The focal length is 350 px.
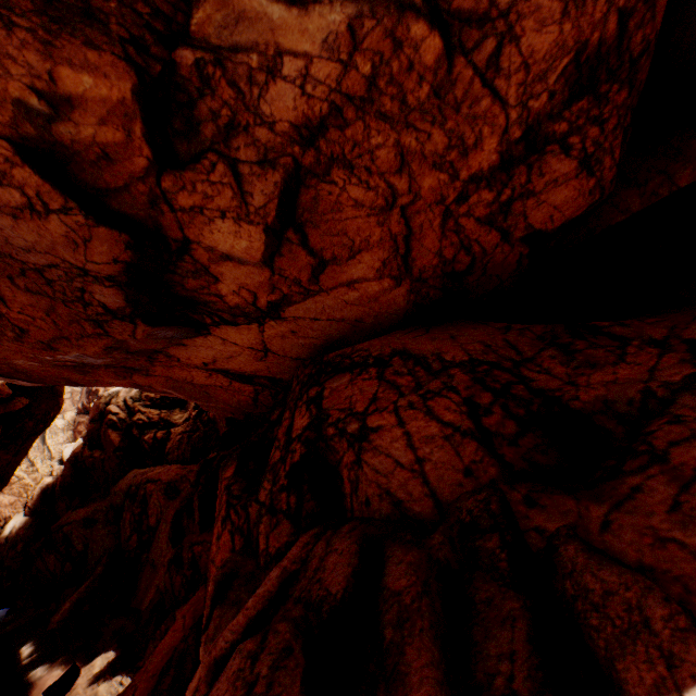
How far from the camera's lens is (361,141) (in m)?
5.40

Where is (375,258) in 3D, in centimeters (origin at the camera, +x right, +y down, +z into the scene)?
(56, -181, 701)

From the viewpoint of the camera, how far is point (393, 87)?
16.0 ft

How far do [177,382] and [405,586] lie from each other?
10619mm

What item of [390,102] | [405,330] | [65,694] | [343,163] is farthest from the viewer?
[65,694]

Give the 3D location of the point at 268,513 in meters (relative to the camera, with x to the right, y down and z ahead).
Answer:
(-1.38, 2.87, 6.02)

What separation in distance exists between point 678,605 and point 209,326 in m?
9.25

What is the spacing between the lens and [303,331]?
28.9 feet

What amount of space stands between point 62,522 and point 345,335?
3685 centimetres

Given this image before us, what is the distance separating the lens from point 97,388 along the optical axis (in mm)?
44188

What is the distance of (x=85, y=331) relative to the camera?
8.55 metres

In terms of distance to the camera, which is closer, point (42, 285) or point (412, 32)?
point (412, 32)

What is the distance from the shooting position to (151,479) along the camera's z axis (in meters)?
26.9

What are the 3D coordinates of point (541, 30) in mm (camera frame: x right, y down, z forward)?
(2483, -4078, 4477)

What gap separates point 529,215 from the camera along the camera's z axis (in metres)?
6.49

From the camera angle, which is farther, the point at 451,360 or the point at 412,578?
the point at 451,360

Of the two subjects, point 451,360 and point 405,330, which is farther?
point 405,330

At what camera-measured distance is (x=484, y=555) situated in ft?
13.1

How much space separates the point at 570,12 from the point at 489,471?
5923mm

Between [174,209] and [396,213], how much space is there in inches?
156

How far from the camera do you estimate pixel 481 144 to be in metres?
5.44

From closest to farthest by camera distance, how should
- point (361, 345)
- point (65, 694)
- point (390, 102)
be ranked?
point (390, 102) → point (361, 345) → point (65, 694)

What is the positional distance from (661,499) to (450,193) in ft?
16.8
